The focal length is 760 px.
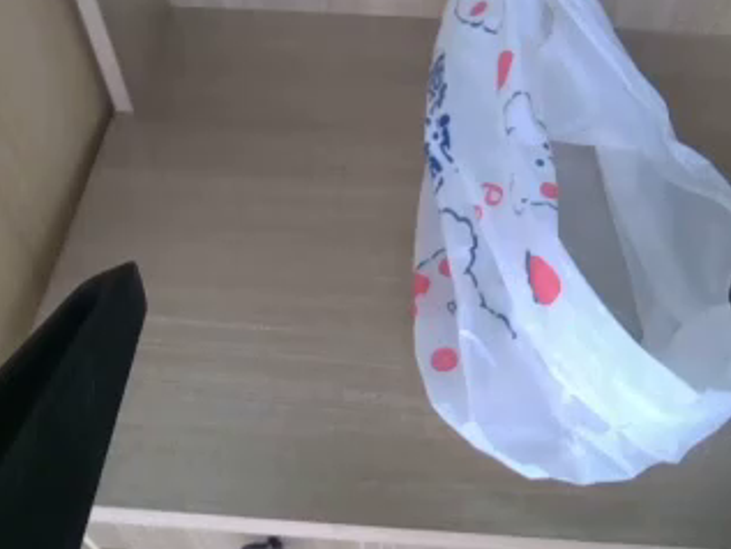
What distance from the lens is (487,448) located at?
0.414m

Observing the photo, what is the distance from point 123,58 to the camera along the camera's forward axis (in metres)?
0.592

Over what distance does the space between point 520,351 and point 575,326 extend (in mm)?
42

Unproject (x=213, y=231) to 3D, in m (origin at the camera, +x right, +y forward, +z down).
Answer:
(-0.109, 0.546, -0.029)

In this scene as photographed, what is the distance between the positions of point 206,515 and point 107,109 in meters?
0.347

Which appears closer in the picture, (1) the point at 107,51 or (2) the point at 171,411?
(2) the point at 171,411

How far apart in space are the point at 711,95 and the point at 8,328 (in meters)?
0.573

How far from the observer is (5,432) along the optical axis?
88 millimetres

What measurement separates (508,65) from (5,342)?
1.195 feet

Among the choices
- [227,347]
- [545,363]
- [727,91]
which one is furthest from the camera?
[727,91]

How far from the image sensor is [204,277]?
1.713 feet

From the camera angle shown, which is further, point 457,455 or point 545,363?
point 457,455

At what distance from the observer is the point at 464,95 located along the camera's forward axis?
1.531 feet

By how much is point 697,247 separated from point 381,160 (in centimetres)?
23.4

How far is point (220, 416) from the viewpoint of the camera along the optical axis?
460 mm

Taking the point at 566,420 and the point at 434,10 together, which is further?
the point at 434,10

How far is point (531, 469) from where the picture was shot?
1.343 feet

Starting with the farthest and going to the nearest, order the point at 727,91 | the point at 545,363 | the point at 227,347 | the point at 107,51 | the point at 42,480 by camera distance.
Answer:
1. the point at 727,91
2. the point at 107,51
3. the point at 227,347
4. the point at 545,363
5. the point at 42,480

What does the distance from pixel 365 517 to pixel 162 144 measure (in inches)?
13.15

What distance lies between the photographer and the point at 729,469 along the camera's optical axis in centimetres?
45.1

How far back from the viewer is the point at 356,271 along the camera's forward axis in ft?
1.732

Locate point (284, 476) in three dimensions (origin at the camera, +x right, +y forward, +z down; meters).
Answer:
(-0.047, 0.438, 0.118)

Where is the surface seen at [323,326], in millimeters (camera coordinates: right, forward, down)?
(-27, 501, 35)
